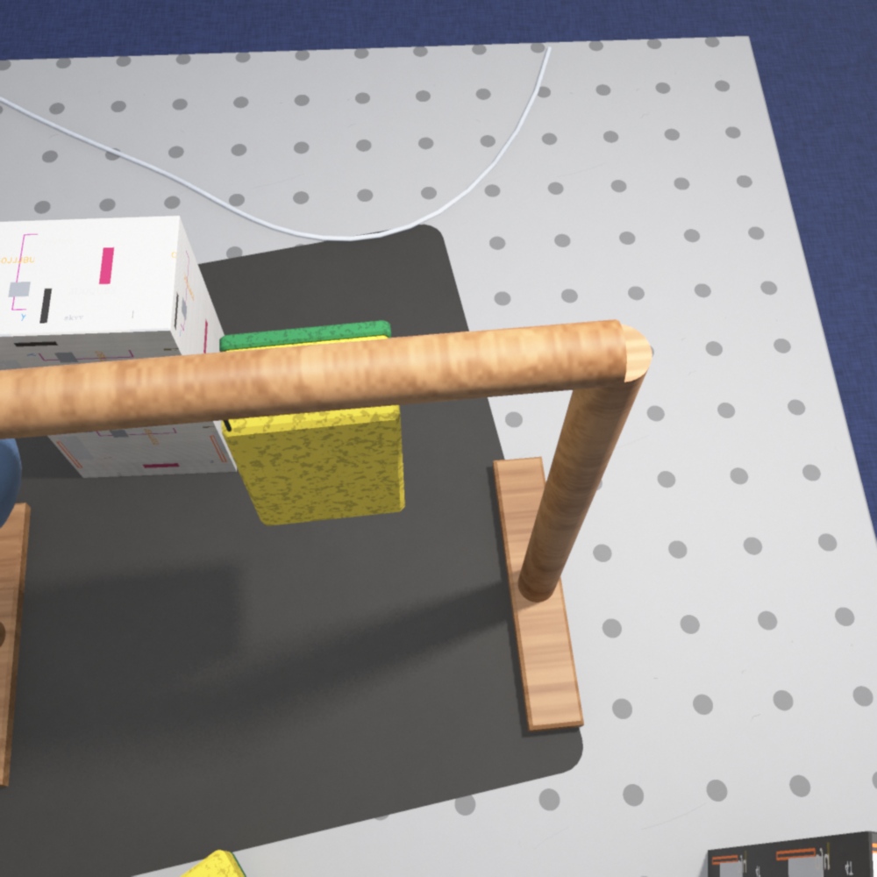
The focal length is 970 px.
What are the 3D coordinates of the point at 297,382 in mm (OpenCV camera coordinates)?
(-43, -17, 298)

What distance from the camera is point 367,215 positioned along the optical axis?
68.0 centimetres

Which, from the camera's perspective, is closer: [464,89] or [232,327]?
[232,327]

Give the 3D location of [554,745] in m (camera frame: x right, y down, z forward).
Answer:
(0.064, 0.169, 0.531)

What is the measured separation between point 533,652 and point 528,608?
0.026 m

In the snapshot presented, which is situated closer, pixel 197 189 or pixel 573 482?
pixel 573 482

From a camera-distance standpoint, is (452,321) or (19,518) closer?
(19,518)

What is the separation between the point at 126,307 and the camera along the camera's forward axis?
1.470ft

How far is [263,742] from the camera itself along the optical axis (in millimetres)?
530

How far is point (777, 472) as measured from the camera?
1.969 feet

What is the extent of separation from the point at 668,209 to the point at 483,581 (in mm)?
304

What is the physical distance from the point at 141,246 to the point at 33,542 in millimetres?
216

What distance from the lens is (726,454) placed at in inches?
23.82

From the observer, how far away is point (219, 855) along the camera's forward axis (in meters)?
0.480

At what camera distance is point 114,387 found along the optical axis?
29.6 cm

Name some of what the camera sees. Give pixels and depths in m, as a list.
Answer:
- box (110, 317): 0.446 m

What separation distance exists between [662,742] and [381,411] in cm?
29.9

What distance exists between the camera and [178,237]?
0.467 m
